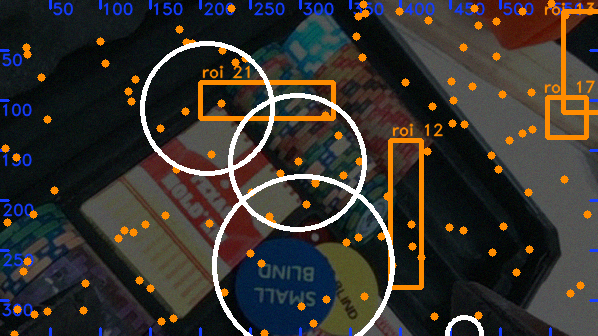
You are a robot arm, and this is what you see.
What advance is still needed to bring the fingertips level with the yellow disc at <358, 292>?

3.6 inches

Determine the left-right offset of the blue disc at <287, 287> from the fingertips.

0.2 inches right

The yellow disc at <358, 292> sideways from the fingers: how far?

1.7 inches right

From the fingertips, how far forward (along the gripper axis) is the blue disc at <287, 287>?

3.2 inches

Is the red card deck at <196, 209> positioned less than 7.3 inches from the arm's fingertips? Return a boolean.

true

